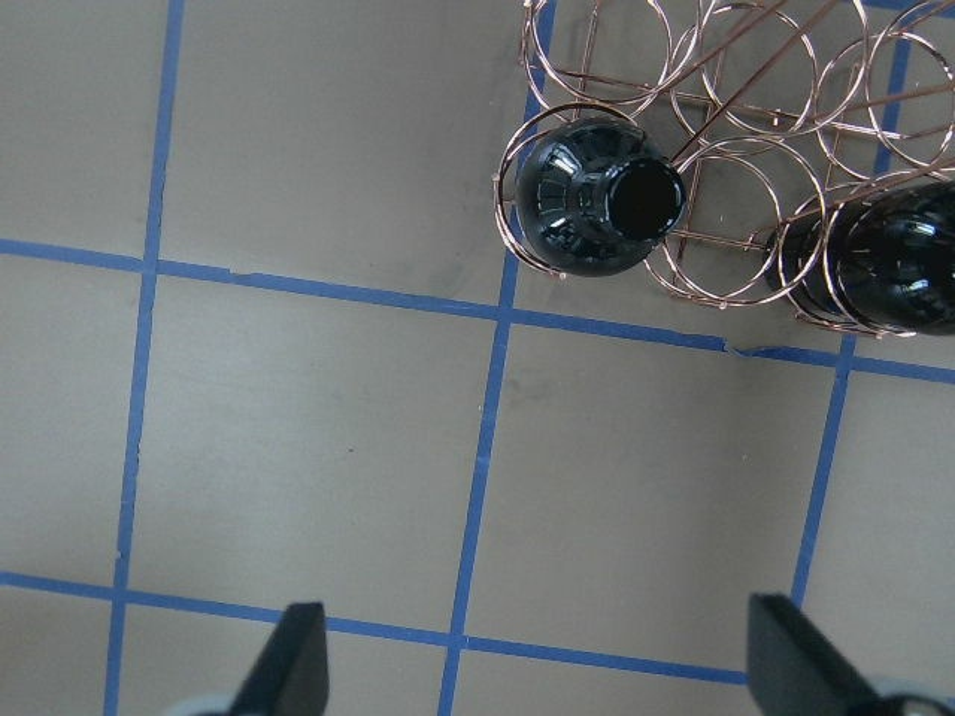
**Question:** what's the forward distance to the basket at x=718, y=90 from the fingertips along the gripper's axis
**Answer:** About 325 millimeters along the axis.

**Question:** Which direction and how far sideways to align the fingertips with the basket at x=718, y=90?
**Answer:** Roughly 145 millimeters right.

